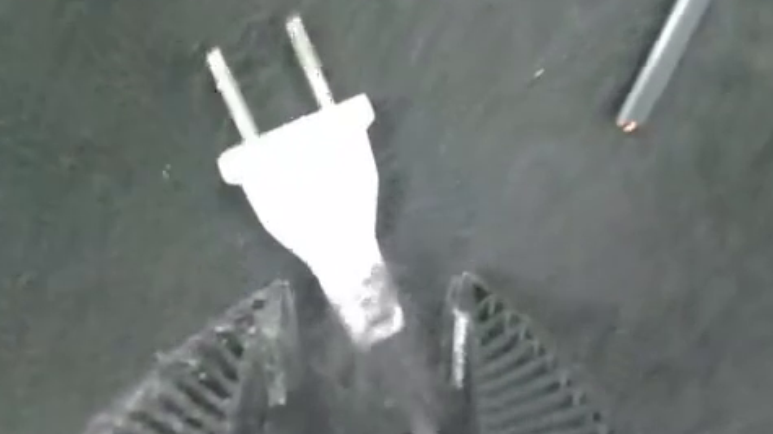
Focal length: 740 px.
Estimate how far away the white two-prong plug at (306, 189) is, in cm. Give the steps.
Real size ≈ 2.2 cm
Edges: (263, 224), (368, 140)
Size in the image = √((368 - 263)² + (224 - 140)²) = 134 px
Depth = focal length × real size / size in the image = 740 × 2.2 / 134 = 12.1 cm
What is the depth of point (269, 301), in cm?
11.7
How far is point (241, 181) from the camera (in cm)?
12.1
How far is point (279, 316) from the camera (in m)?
0.113
